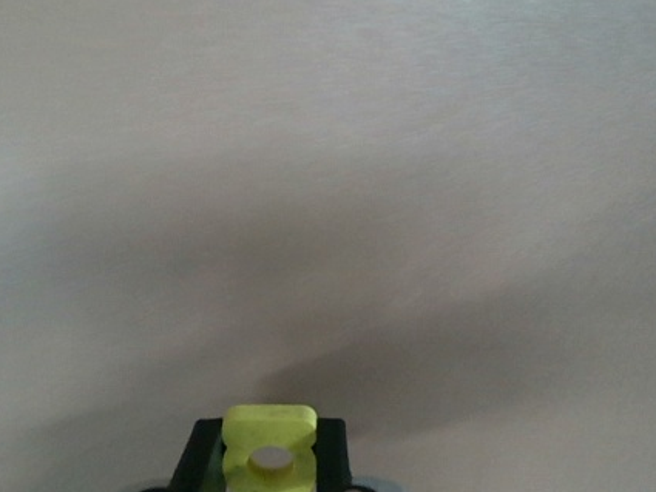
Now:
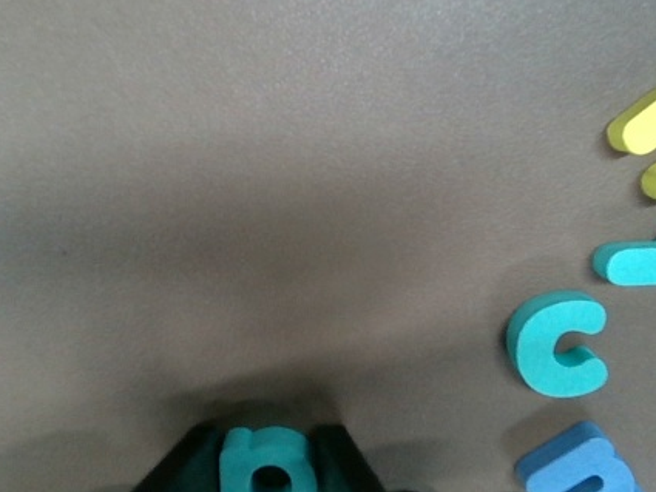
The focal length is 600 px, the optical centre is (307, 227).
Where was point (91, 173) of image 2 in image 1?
[448, 439]
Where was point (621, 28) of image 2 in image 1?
out of view
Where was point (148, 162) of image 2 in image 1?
[492, 428]
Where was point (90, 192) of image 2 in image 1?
[446, 452]
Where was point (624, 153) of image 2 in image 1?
out of view
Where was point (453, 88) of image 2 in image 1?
out of view
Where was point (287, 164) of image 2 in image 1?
[599, 420]
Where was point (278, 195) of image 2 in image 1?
[592, 442]
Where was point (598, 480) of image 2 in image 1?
out of view
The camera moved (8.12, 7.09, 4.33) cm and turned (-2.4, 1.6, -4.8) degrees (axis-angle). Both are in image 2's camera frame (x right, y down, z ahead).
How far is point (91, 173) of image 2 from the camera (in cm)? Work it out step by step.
In image 1: (448, 439)
Lens distortion: small
Without the rotation = (448, 439) rotated by (2.4, -1.6, 4.8) degrees = (412, 420)
Disparity in x = 412 - 91 = 321 px
Pixels from centre = 412 - 307 = 105 px
Depth = (focal length * move right - pixels from centre * move ahead) / disparity = (600 * 8.12 - 105 * 4.33) / 321 = (4872 - 454.65) / 321 = 4417.35 / 321 = 13.8 cm
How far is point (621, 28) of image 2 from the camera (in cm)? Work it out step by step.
In image 1: out of view, so can't triangulate
Depth ≈ 13.1 cm
